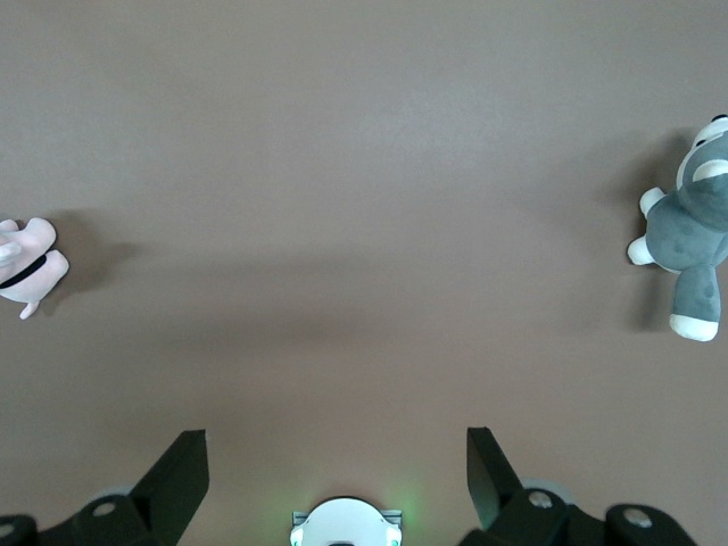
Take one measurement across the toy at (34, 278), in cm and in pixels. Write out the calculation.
Real span: about 13.6 cm
Opposite edges: (34, 218), (34, 311)
Apparent span = 311 - 218 = 93 px
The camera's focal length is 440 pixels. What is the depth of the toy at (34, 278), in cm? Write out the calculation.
Depth = focal length * real span / apparent span = 440 * 13.6 / 93 = 64.3 cm
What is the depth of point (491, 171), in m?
0.63
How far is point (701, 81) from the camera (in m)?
0.60
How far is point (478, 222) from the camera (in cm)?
64.3
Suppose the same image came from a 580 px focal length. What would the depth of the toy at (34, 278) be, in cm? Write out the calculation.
Depth = focal length * real span / apparent span = 580 * 13.6 / 93 = 84.8 cm
